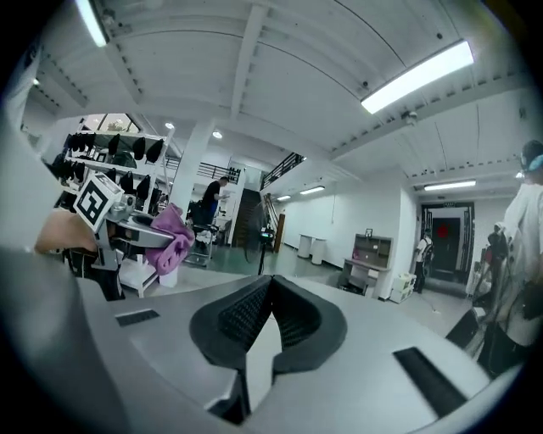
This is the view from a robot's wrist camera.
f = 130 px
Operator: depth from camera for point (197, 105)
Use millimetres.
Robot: Roughly 1650 millimetres
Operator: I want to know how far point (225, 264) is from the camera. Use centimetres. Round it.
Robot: Roughly 224 centimetres
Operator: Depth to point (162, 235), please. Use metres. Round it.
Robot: Roughly 0.18 metres
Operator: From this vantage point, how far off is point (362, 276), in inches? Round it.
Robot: Roughly 91 inches
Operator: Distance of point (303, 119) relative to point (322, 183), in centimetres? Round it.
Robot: Roughly 284 centimetres
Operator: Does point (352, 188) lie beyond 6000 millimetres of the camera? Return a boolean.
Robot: False
